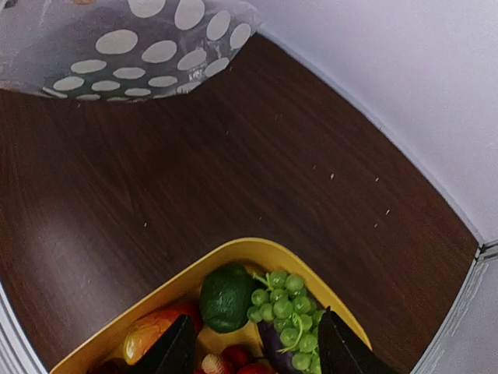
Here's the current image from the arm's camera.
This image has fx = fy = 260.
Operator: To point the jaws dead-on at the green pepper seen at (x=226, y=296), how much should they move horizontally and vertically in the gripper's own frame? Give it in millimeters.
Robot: left by 30, down by 124
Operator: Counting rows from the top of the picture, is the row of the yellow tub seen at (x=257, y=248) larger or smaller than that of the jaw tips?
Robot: Smaller.
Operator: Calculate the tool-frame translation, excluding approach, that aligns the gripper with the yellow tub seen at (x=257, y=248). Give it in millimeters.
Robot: right by 2, down by 71
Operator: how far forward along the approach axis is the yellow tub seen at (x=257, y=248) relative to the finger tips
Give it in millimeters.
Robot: 146
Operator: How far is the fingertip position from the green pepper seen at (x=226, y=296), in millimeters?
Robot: 182
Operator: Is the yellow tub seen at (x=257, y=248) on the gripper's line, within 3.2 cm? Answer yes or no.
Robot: No.
